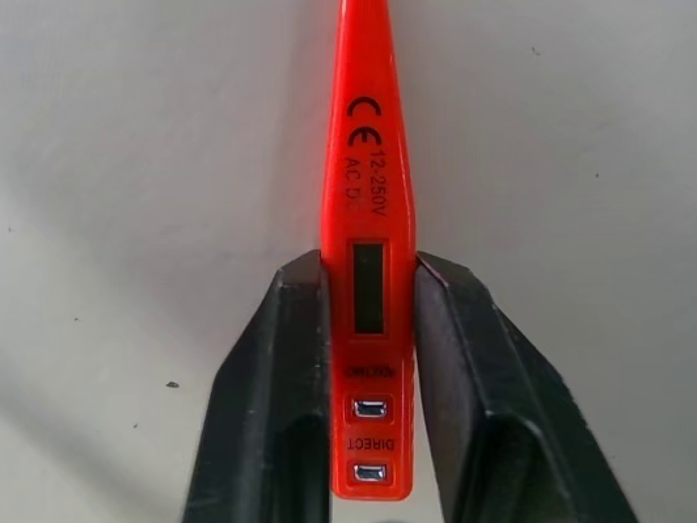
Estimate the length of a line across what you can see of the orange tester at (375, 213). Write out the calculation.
Physical span ≈ 1.6 cm
Edge pixels: (322, 213), (413, 213)
Apparent span = 413 − 322 = 91 px
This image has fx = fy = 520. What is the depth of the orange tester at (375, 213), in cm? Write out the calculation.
Depth = focal length × physical span ÷ apparent span = 520 × 1.6 ÷ 91 = 9.1 cm
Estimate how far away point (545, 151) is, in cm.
9.7
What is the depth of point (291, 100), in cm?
9.5
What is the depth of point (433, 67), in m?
0.09
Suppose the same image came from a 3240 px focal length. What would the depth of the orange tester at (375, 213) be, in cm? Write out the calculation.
Depth = focal length × physical span ÷ apparent span = 3240 × 1.6 ÷ 91 = 57.0 cm
